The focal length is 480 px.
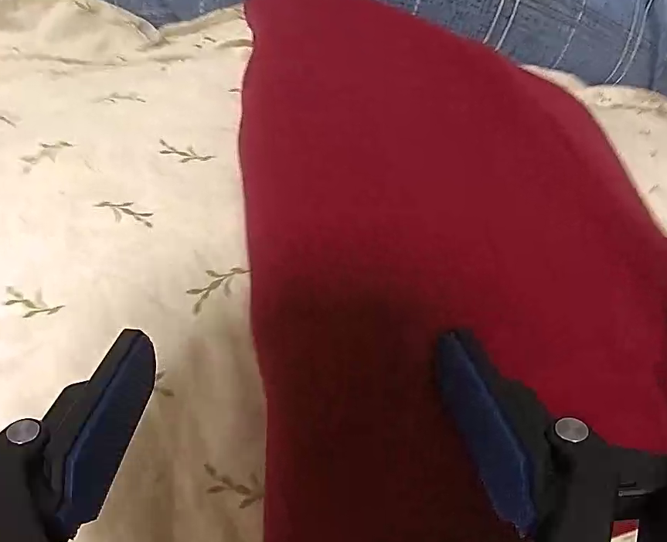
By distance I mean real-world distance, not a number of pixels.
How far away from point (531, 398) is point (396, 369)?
0.05m

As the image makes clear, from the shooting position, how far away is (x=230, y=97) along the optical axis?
9.71 inches

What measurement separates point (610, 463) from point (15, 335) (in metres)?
0.18

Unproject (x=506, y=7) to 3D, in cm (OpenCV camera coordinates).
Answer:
(14.8, -21.0, 33.1)

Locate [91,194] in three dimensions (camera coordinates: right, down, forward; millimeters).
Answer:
(-107, -32, 190)

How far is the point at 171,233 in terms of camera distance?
19.1 centimetres

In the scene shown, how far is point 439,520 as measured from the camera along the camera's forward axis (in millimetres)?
113

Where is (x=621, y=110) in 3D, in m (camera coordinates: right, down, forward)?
(0.289, -0.146, 0.391)

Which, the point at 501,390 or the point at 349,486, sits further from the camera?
the point at 349,486

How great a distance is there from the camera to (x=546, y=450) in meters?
0.08

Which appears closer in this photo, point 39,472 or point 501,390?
point 39,472

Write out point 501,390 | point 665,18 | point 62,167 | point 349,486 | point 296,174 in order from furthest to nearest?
1. point 665,18
2. point 62,167
3. point 296,174
4. point 349,486
5. point 501,390

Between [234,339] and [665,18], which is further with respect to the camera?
[665,18]

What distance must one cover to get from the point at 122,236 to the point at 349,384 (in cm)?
11.5

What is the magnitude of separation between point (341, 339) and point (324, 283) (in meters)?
0.02

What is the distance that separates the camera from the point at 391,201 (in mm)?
160

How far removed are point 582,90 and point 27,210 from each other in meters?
0.45

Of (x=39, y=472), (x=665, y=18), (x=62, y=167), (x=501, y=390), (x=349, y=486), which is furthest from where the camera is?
(x=665, y=18)

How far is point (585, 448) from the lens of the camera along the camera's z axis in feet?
0.24

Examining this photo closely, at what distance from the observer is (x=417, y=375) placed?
13.3cm

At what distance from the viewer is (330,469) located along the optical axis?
120 millimetres

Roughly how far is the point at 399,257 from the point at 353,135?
0.05 meters

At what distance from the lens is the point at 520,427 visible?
0.08 meters
